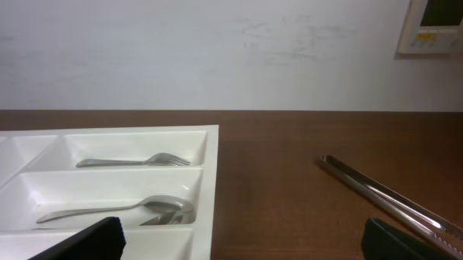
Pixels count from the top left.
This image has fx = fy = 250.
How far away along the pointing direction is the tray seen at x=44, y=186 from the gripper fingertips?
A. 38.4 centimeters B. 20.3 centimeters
B. 20.3 centimeters
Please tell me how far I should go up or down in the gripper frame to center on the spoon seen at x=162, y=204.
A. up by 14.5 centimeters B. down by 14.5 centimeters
B. down by 14.5 centimeters
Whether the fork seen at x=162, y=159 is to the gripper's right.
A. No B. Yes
A. No
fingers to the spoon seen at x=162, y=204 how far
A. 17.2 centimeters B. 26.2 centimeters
B. 26.2 centimeters
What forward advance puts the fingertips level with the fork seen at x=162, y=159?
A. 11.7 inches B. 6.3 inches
A. 11.7 inches
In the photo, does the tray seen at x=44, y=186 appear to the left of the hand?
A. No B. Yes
B. Yes
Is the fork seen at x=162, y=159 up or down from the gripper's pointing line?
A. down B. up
A. down
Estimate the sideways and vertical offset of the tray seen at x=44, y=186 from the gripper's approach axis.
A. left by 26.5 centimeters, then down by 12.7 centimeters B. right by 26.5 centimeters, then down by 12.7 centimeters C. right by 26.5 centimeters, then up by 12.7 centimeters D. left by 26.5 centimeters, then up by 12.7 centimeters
A. left by 26.5 centimeters, then down by 12.7 centimeters
